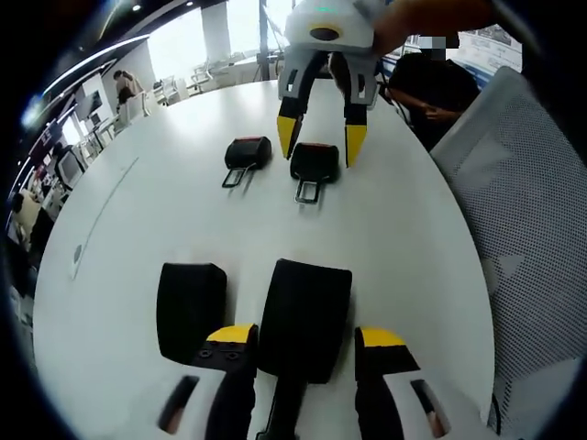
> Say the depth of pixel x=292, y=90.
1. 25.5 centimeters
2. 65.6 centimeters
3. 15.9 centimeters
4. 40.9 centimeters
3
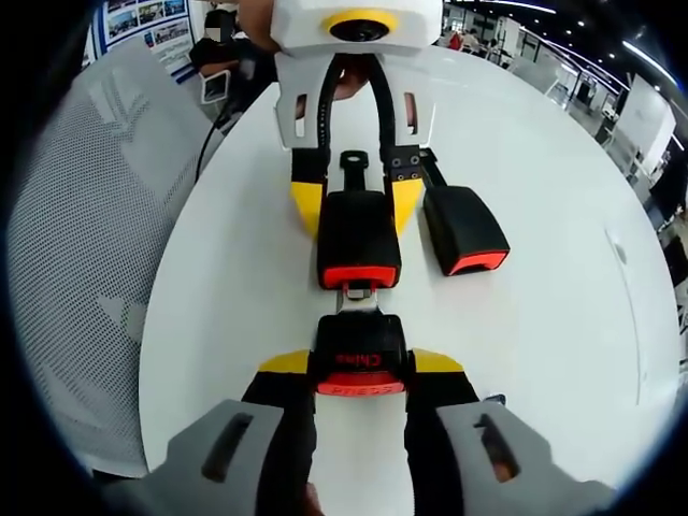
> Say the depth of pixel x=306, y=320.
1. 28.7 centimeters
2. 7.5 centimeters
3. 3.8 centimeters
4. 14.7 centimeters
4
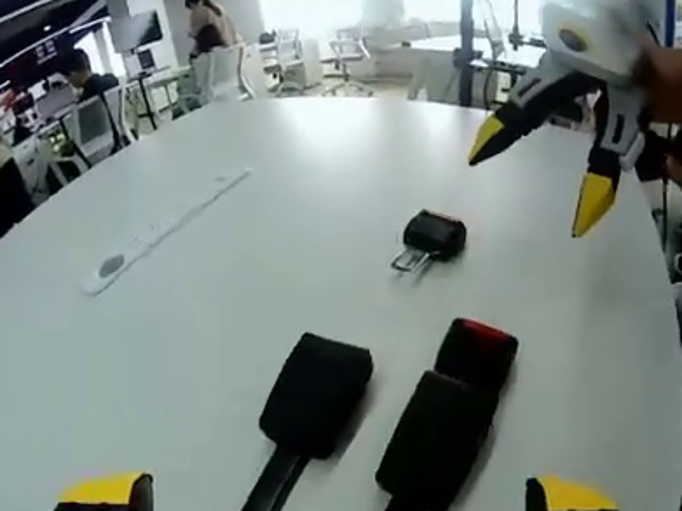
> Say the depth of pixel x=218, y=199.
1. 96.2 centimeters
2. 46.9 centimeters
2
